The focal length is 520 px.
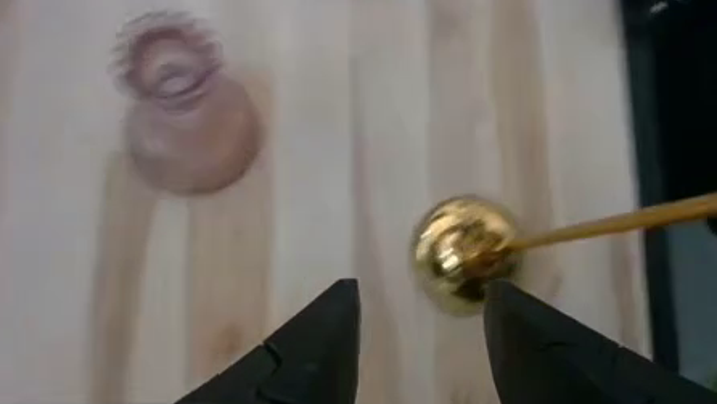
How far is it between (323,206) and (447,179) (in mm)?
74

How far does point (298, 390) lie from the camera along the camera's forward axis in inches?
2.44

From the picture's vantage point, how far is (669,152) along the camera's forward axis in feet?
1.108

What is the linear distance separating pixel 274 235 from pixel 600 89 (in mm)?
226

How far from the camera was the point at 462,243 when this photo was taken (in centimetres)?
28.7

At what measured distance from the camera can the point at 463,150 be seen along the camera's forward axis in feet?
0.998

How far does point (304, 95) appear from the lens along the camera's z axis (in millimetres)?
291

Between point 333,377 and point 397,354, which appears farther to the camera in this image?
point 397,354

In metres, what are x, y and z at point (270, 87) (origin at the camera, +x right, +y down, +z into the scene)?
(-0.048, -0.062, 0.288)

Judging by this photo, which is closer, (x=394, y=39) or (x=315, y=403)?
(x=315, y=403)

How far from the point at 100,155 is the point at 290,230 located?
0.101m

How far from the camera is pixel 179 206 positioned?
0.876ft

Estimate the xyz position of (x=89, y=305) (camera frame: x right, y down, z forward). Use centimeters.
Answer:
(-12.8, 4.9, 25.1)

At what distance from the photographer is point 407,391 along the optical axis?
0.273 m

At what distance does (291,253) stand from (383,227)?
5.2cm

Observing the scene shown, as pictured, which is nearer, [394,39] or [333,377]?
[333,377]

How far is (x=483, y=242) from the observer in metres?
0.289

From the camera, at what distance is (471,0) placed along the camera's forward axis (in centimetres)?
32.3

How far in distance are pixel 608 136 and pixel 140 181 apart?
0.277 meters

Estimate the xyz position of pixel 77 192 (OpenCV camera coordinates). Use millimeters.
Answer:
(-137, -5, 259)

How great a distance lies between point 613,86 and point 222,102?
0.802ft
